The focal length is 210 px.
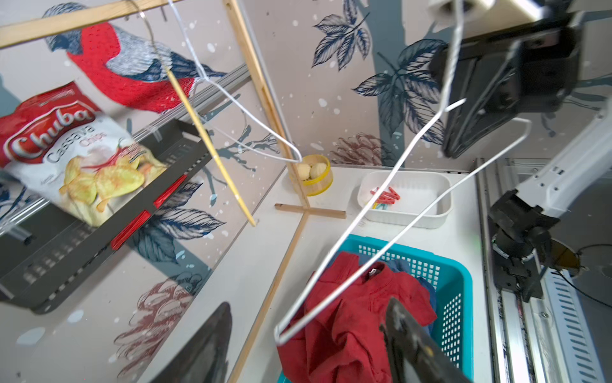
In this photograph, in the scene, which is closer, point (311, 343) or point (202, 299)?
point (311, 343)

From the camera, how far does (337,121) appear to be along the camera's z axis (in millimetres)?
842

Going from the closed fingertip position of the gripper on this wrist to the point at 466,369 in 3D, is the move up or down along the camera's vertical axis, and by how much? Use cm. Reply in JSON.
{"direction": "down", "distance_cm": 19.5}

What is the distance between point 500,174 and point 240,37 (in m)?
0.779

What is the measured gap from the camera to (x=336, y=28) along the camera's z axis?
2.080ft

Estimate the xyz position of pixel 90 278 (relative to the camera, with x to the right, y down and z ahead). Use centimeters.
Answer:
(-48.5, 19.2, 48.5)

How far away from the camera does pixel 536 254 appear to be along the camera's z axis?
17.94 inches

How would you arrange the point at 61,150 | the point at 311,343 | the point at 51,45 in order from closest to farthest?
the point at 311,343
the point at 61,150
the point at 51,45

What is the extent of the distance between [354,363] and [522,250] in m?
0.451

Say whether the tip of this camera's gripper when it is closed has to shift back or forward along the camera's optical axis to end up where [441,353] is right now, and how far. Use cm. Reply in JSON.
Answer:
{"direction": "back", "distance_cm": 3.2}

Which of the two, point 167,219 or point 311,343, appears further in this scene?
point 167,219

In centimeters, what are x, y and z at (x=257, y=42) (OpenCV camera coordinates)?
(-16.7, -48.1, 76.6)

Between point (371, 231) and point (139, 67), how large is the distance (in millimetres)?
727

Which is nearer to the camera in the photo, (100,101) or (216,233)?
(100,101)

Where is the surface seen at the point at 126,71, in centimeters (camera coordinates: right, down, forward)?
(-42.1, -25.5, 50.6)

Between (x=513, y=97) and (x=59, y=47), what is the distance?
71.6 centimetres

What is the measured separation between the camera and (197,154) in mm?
491

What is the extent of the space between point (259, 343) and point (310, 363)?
27.9cm

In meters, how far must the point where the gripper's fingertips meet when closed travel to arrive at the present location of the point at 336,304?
0.231

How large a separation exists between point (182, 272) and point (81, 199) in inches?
14.69

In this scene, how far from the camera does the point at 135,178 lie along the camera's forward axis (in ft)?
1.335

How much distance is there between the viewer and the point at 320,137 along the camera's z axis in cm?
92.8

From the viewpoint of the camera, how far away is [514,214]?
0.404m

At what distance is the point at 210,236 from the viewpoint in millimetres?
741

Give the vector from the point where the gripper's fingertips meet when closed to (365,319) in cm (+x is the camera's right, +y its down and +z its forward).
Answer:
(7.2, 9.4, 15.7)

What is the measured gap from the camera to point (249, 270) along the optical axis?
0.658 meters

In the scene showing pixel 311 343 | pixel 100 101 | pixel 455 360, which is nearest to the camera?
pixel 311 343
